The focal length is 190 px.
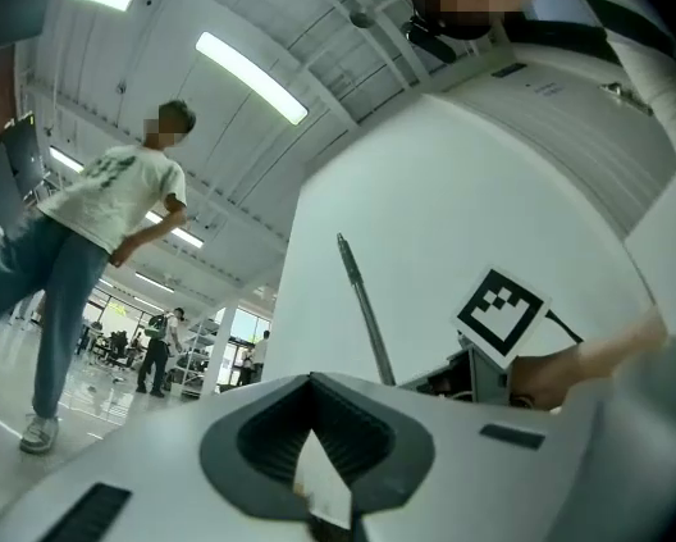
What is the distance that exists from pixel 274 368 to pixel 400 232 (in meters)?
0.86

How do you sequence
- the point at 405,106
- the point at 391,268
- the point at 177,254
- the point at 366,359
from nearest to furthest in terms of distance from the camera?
the point at 366,359
the point at 391,268
the point at 405,106
the point at 177,254

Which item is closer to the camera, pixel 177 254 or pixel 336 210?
pixel 336 210

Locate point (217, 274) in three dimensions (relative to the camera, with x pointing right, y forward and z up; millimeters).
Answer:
(-3046, 4304, -83)

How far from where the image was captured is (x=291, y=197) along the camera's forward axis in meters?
2.81

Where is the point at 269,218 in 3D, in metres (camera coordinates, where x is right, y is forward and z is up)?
(-1.152, 3.103, 0.910)

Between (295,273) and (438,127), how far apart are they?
127.1 centimetres

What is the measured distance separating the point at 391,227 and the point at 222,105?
2484 mm

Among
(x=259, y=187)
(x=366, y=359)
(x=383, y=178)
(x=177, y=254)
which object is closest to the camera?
(x=366, y=359)

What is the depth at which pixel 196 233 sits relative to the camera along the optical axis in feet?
10.76

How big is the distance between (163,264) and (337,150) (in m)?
5.08

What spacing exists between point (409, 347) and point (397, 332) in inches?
2.50

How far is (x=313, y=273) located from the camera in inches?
41.74

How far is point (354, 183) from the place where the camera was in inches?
50.34

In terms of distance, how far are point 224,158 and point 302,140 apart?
1126 mm

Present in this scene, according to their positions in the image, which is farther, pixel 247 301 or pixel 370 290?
pixel 247 301

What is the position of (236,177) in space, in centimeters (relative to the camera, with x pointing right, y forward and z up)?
(-145.8, 244.8, 140.3)

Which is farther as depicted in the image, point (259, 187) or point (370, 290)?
point (259, 187)

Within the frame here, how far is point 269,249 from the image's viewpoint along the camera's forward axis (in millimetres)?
3750

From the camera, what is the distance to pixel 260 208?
9.596 ft

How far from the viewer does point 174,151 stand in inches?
76.43

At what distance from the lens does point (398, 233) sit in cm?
80.0

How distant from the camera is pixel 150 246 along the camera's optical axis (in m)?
3.28
